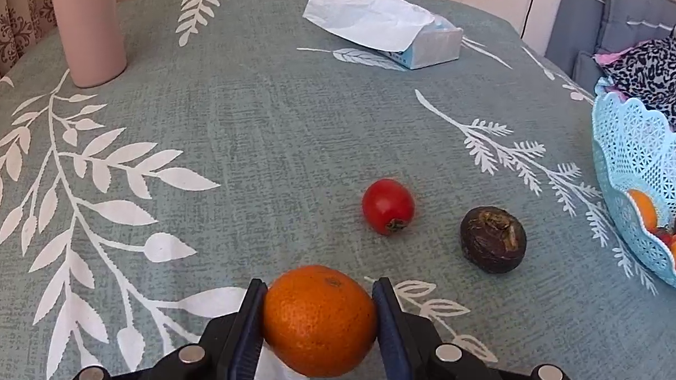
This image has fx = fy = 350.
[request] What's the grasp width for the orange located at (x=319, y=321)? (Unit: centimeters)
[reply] around 4 centimeters
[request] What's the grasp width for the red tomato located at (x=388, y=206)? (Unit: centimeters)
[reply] around 3 centimeters
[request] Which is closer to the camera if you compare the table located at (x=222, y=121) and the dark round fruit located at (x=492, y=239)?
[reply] the dark round fruit
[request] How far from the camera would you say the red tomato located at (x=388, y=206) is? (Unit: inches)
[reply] around 7 inches
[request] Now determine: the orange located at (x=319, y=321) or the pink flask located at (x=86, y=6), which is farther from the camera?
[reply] the pink flask
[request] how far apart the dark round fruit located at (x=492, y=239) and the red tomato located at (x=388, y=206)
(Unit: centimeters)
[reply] around 6 centimeters
